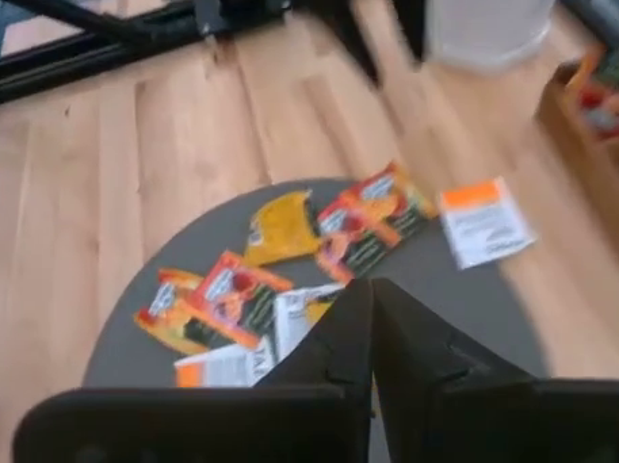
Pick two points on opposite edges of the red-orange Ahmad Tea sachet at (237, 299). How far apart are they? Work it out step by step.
Real size ≈ 6.3 cm
Edges: (221, 332), (255, 266)
Size in pixels = sqrt((255 - 221)^2 + (332 - 266)^2) = 74 px
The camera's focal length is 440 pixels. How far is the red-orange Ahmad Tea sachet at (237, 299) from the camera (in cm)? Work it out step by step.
Depth = focal length * real size / size in pixels = 440 * 6.3 / 74 = 37.5 cm
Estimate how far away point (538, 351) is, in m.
0.329
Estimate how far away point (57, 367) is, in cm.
37.7
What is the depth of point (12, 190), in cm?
49.1
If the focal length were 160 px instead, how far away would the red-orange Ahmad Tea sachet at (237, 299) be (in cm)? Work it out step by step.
Depth = focal length * real size / size in pixels = 160 * 6.3 / 74 = 13.6 cm
